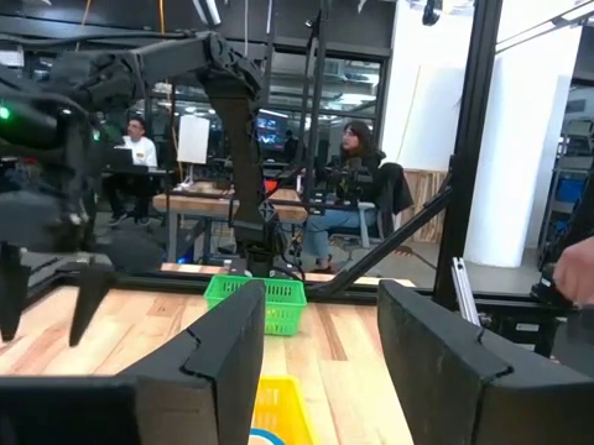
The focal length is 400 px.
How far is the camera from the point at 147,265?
0.35m

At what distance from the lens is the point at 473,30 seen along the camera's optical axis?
2.358 feet

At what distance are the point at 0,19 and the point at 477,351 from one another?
6.35 meters

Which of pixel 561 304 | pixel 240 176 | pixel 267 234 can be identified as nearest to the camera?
pixel 240 176

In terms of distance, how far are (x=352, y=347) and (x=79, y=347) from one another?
14.80 inches

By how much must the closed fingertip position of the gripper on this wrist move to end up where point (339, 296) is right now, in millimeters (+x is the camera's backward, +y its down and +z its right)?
(-660, 121, 74)

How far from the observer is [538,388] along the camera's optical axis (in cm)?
5.0

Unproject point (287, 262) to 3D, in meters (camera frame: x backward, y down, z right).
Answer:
(-0.763, 0.077, -0.018)

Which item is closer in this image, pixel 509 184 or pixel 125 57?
pixel 125 57

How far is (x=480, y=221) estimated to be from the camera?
4.05m

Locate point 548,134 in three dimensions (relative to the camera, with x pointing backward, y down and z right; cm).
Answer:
(-393.6, -86.1, 244.9)

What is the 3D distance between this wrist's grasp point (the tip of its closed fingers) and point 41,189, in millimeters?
311

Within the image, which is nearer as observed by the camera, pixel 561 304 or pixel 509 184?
pixel 561 304

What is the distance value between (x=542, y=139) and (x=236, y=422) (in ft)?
14.72

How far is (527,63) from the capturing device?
378.6 centimetres

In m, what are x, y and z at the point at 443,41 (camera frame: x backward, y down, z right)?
(-4.582, -2.058, 1.662)

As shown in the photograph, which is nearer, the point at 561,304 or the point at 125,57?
the point at 125,57

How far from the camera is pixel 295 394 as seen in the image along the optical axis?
1.232ft

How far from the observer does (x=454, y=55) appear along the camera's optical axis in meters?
4.58

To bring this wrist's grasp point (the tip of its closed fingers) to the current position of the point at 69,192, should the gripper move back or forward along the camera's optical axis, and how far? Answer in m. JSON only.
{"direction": "forward", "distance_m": 0.226}

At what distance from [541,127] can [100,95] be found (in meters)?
4.32

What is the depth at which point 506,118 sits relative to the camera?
3858 mm

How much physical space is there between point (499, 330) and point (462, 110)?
436 millimetres

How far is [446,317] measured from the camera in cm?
8.1

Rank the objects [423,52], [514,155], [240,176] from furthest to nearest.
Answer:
[423,52]
[514,155]
[240,176]

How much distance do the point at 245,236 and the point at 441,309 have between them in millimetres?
654

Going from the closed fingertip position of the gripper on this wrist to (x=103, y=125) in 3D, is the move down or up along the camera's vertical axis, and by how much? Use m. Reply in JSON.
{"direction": "up", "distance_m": 0.112}
